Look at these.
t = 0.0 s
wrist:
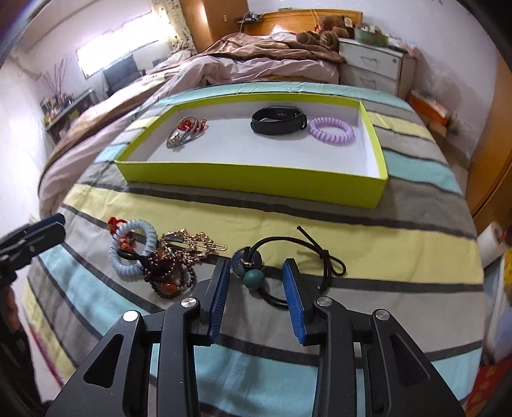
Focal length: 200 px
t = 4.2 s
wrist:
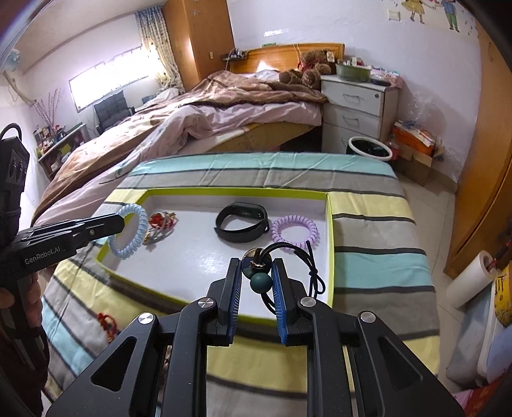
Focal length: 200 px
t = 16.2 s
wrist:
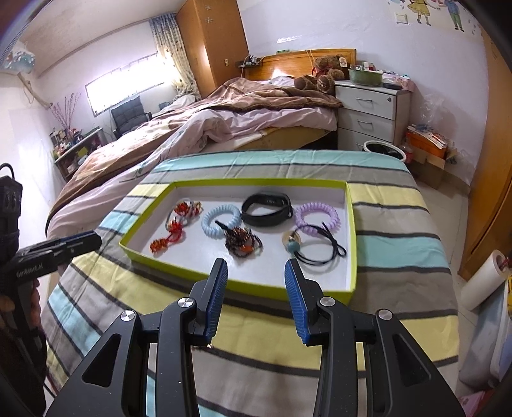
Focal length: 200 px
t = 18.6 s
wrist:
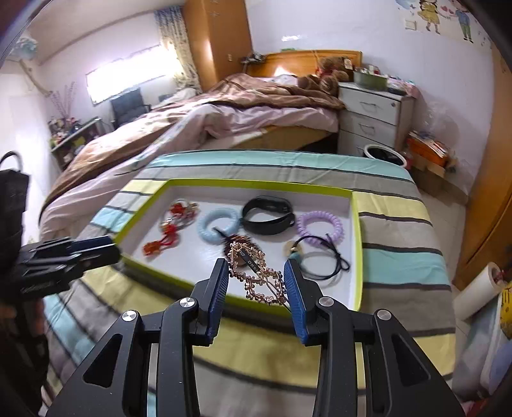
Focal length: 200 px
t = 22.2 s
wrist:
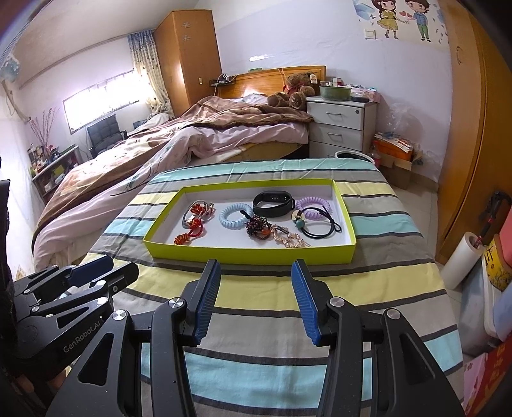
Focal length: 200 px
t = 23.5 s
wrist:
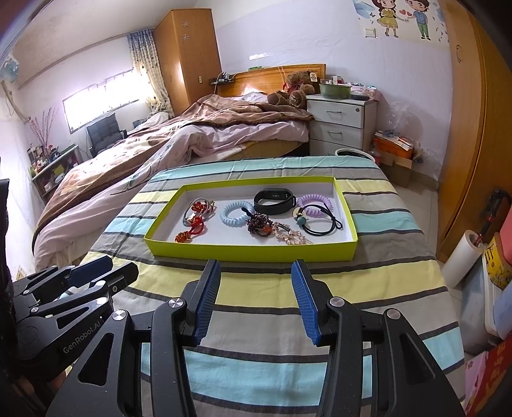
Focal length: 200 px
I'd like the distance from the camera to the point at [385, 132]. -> 112.2 cm
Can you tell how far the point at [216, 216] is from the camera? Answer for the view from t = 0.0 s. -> 16.0 cm
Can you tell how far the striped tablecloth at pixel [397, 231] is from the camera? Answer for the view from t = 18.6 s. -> 19.8 cm
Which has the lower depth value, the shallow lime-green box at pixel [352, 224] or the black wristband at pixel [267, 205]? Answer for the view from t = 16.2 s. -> the shallow lime-green box
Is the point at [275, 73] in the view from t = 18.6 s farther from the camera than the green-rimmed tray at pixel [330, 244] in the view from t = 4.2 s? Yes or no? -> yes
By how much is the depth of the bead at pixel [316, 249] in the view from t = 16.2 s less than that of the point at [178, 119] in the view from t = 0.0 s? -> 7.6 cm
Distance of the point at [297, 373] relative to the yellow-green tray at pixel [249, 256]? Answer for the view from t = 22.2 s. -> 13.8 cm
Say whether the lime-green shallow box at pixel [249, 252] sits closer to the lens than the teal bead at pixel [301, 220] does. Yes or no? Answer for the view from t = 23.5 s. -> yes
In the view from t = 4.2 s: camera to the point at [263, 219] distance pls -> 22.1 cm
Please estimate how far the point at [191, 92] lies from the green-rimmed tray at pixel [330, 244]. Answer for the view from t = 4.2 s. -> 224.4 cm
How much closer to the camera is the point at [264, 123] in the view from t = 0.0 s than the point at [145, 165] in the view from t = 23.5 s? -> 49.8 cm
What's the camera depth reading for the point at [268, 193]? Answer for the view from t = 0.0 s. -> 16.0 cm
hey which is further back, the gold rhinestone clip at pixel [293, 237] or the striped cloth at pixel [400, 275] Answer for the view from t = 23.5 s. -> the gold rhinestone clip
